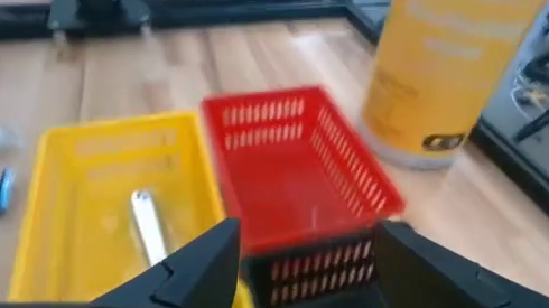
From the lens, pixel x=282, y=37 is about 53 centimeters away.
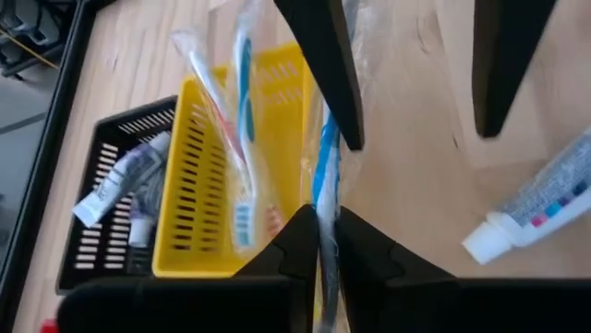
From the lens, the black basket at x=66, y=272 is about 24 centimeters away.
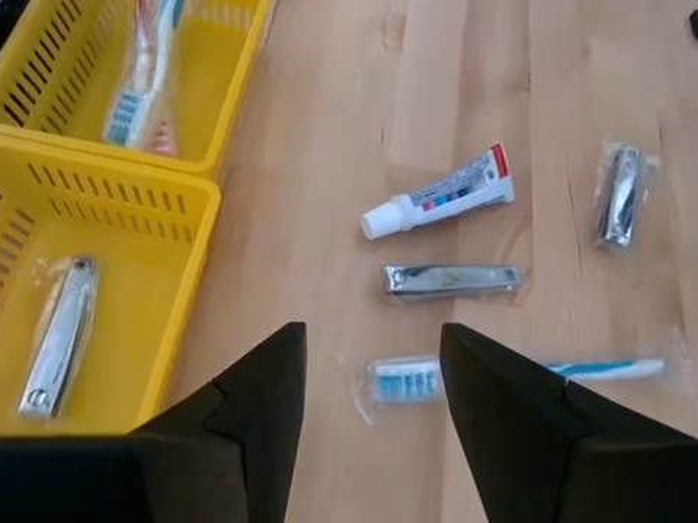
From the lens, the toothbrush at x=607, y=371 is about 25 centimeters away.
